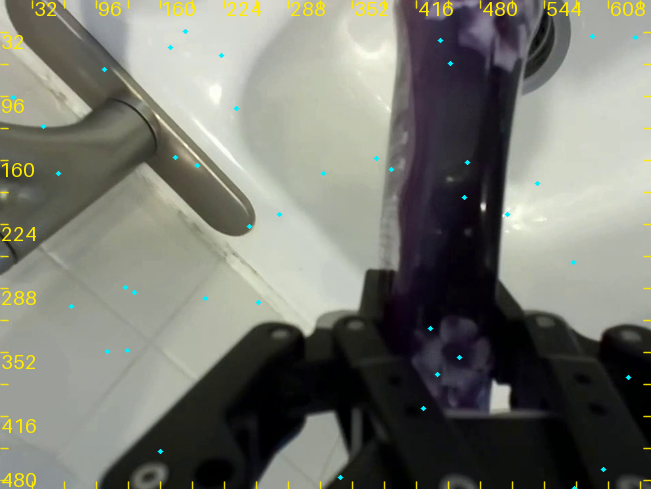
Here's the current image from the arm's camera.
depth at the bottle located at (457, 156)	13.3 centimetres
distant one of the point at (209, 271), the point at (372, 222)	the point at (209, 271)
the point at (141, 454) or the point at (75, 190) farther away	the point at (75, 190)
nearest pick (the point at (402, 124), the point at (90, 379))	the point at (402, 124)
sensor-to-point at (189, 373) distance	45.2 centimetres
